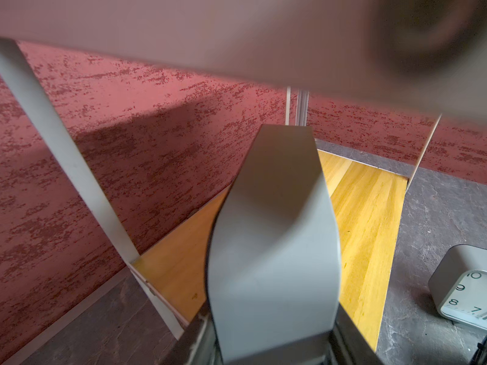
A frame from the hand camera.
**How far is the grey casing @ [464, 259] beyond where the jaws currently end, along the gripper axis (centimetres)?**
13.2 cm

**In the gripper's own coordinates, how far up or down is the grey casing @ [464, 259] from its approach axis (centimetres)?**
11.8 cm down

